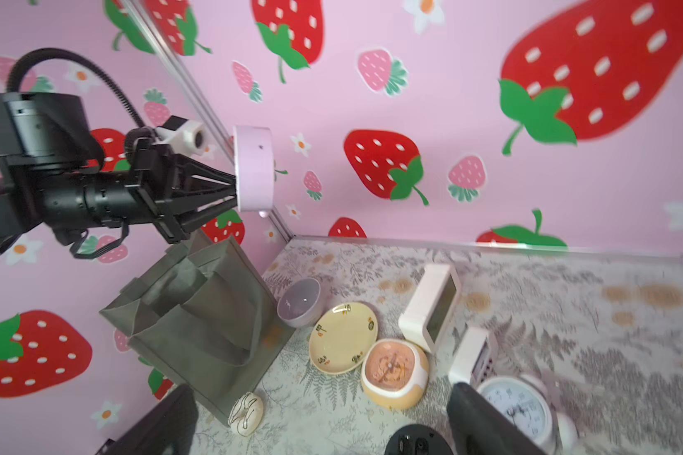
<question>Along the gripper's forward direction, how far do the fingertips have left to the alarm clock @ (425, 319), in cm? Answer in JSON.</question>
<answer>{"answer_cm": 27.8}</answer>
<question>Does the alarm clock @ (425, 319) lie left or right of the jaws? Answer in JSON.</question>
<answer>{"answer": "right"}</answer>
